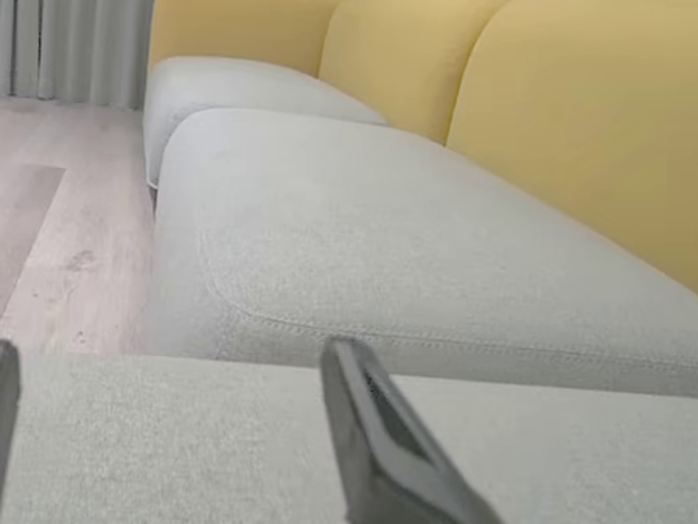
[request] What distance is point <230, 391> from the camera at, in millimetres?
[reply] 400 mm
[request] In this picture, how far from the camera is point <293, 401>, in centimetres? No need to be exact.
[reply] 40 cm
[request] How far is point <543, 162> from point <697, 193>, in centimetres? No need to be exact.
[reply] 36 cm
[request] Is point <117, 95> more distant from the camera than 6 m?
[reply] No
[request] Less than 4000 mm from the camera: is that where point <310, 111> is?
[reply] Yes
